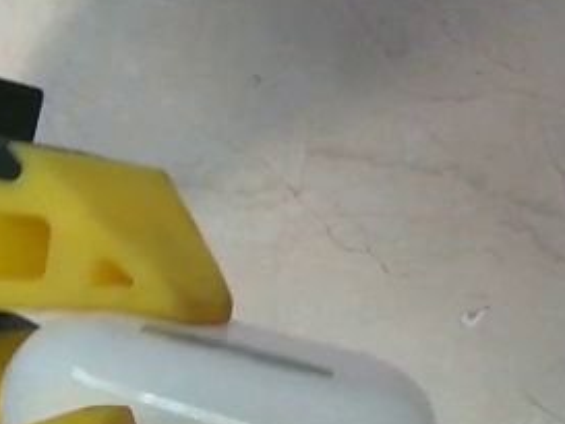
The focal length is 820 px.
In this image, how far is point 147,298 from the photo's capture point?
121mm

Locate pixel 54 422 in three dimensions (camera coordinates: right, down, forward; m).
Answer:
(-0.023, 0.022, 0.089)

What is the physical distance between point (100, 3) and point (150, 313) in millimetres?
316

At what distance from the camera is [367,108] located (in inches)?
12.54

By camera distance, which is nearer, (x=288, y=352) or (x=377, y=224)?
(x=288, y=352)

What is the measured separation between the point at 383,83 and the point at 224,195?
0.282ft

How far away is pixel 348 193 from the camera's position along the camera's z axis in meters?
0.320

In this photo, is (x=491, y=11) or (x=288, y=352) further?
(x=491, y=11)

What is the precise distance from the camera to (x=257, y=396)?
10.0 cm

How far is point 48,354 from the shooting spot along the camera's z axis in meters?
0.108

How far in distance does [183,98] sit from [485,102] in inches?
5.61

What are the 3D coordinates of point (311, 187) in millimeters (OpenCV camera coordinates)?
(12, -10, 330)

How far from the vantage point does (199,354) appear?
0.343ft

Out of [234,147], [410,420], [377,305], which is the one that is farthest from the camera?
[234,147]

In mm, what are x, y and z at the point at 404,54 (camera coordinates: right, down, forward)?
(48, -61, 311)

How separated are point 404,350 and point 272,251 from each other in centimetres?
7.0

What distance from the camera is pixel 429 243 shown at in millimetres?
300

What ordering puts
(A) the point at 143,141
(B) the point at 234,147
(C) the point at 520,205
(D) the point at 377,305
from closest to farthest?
(C) the point at 520,205 → (D) the point at 377,305 → (B) the point at 234,147 → (A) the point at 143,141

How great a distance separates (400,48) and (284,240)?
0.297 feet

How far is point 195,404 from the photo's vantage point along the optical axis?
0.329ft

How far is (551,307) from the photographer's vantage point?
10.78 inches

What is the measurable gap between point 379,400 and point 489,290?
0.197 meters

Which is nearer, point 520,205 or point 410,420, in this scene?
point 410,420
